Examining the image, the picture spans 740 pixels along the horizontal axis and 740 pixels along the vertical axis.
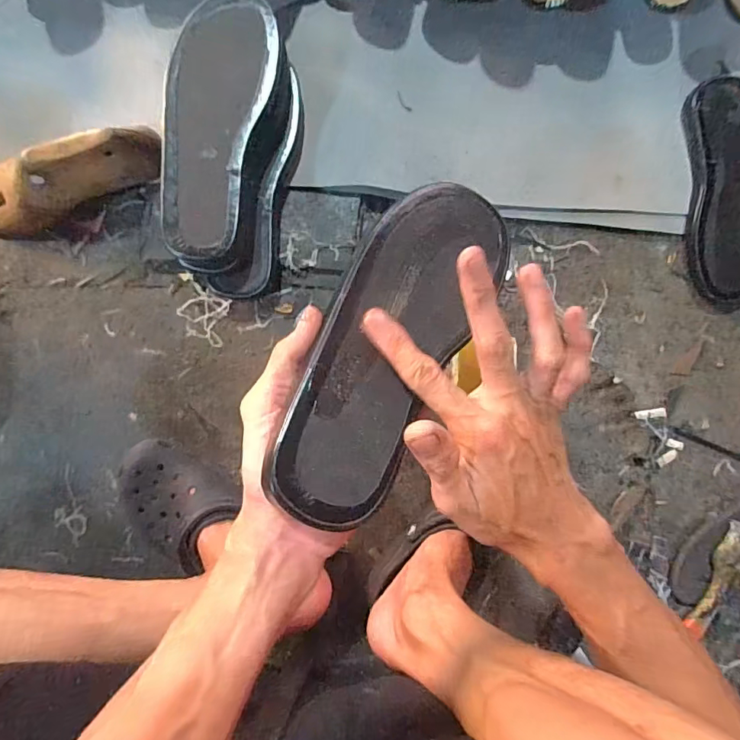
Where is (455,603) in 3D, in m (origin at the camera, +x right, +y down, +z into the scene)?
(0.076, 0.206, 0.422)

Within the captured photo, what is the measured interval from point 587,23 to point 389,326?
539 mm

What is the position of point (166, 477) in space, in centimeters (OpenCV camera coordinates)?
(-21.6, 11.4, 52.0)

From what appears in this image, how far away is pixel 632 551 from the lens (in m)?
0.559

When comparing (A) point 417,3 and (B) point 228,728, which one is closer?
(B) point 228,728

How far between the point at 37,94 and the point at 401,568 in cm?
66.1

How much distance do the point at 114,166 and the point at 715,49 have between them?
28.16 inches

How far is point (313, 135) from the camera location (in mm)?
525

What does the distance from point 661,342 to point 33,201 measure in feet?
2.387

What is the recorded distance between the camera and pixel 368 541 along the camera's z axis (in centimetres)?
57.9

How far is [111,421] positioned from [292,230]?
0.973ft

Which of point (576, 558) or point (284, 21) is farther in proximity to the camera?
point (284, 21)

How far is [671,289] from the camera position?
579 mm

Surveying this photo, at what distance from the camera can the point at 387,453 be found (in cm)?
28.1

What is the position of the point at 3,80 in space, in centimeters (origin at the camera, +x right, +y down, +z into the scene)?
(-41.1, -32.5, 54.5)

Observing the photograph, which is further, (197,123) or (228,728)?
(197,123)

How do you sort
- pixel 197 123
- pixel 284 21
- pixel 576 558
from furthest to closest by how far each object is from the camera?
pixel 284 21
pixel 197 123
pixel 576 558

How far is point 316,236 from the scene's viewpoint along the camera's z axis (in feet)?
1.766

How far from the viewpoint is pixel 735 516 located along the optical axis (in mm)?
573

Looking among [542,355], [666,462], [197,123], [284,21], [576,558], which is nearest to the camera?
[542,355]

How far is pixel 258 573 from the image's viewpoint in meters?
0.279

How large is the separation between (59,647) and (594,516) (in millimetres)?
390

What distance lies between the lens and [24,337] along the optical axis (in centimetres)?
54.8
